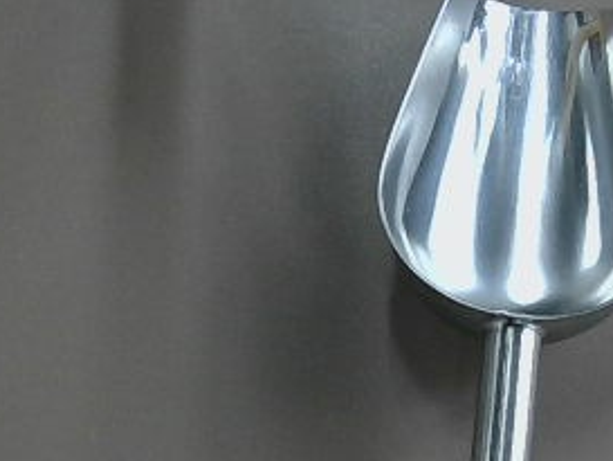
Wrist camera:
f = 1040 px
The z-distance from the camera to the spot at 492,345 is 31.2 cm.
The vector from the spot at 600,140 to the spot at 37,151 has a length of 20.3 cm.
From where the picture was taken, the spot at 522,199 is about 35.1 cm away.
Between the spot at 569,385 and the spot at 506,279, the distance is 4.7 cm.
